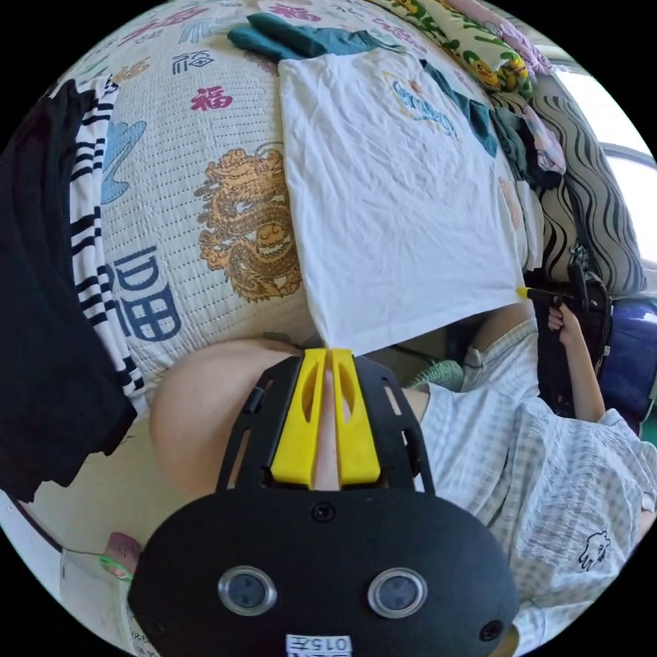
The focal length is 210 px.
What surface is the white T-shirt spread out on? A bed with a patterned quilt
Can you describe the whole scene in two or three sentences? A white T-shirt with green sleeves is laid out on a quilt decorated with a golden dragon and Chinese characters, with dark clothing to its left. A black gripper with yellow jaws is in the foreground, near the hem of the shirt. At the right, a person in light checked clothes holds another yellow-tipped tool at the shirt's corner.
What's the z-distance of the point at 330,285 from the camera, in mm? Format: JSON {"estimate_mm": 277}
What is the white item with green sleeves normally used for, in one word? Wearing
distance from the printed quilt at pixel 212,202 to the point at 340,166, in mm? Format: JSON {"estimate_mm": 180}
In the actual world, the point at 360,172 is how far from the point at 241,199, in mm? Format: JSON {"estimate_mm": 176}
